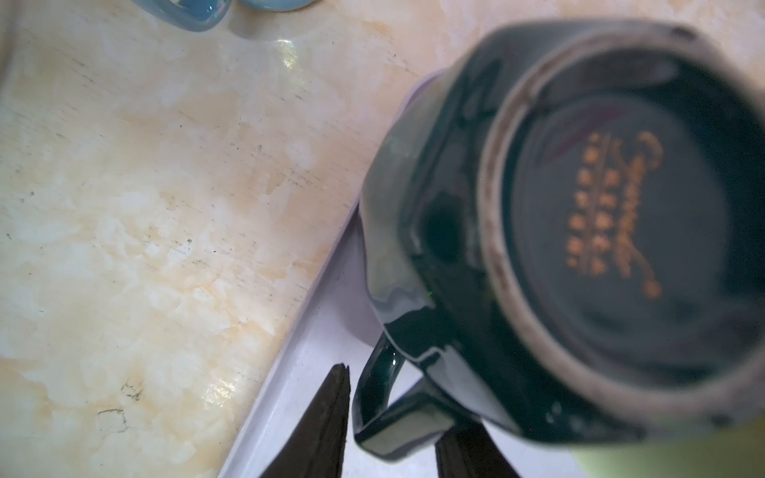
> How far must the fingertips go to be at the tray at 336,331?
4.8 cm
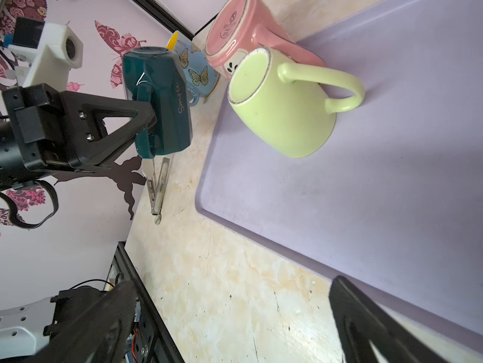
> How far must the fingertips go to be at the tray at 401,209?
15.6 cm
